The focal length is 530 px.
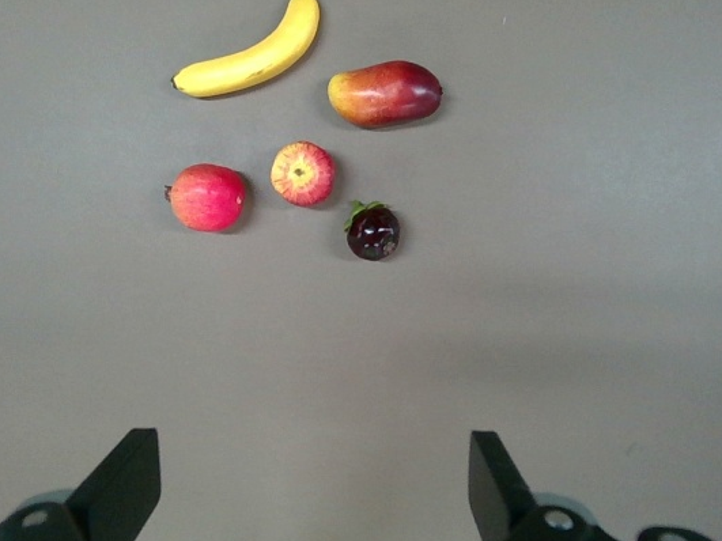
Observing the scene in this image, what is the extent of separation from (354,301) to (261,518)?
0.307 m

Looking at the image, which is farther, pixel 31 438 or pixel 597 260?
pixel 31 438

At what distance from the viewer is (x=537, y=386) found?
64.1cm

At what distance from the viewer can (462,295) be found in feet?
2.064

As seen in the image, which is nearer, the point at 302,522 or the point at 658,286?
the point at 658,286

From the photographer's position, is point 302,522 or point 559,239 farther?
point 302,522

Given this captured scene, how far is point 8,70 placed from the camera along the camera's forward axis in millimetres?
604

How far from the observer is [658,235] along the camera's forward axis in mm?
615

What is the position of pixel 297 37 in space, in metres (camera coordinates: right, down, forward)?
(-0.070, -0.253, 0.563)

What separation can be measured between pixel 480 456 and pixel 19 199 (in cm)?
67.3

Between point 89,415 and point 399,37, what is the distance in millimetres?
598

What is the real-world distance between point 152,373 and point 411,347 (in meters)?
0.322

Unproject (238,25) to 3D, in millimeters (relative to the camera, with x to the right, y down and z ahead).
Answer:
(-141, -282, 594)

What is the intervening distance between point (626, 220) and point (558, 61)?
19.8cm

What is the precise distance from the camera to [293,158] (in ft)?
1.805

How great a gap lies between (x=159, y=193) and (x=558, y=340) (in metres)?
0.506

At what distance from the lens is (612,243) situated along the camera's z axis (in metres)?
0.618

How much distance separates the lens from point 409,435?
0.653 meters

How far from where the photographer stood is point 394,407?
649 mm

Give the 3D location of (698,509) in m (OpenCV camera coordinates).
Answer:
(0.412, 0.292, 0.657)

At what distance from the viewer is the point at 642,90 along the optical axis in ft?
1.950
